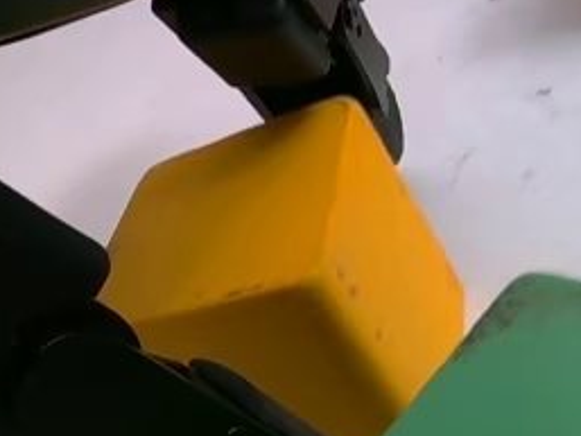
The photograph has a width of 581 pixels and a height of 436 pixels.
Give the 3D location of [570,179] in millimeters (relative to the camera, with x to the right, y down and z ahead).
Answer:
(56, -8, 191)

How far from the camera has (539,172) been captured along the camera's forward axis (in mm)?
196

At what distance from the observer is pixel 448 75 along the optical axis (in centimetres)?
23.4

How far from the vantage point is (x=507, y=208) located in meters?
0.19

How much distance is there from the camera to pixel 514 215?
0.628 ft

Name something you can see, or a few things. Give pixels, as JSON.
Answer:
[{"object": "yellow block", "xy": [306, 256]}]

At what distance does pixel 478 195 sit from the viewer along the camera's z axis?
199 millimetres

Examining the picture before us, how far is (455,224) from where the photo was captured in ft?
0.65

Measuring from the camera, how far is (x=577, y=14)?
228 millimetres

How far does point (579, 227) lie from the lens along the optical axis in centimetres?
18.2

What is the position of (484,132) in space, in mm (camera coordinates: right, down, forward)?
(44, -20, 213)
